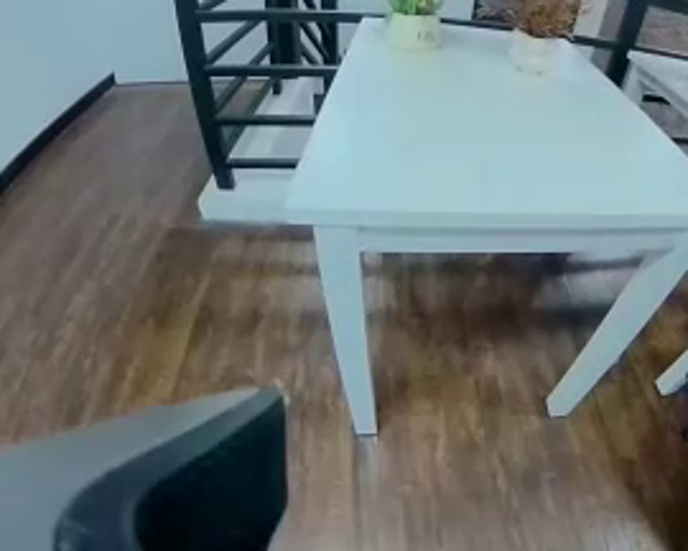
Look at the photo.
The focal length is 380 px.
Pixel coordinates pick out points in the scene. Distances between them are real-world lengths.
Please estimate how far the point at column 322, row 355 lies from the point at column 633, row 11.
149.7cm.
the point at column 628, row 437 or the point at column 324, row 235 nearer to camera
The point at column 324, row 235.
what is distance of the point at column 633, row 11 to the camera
80.1cm.
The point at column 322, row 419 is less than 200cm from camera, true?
Yep.
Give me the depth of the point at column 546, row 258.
134.0cm.
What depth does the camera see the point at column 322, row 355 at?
119.5cm.
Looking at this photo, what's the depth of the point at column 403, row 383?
110.2cm.
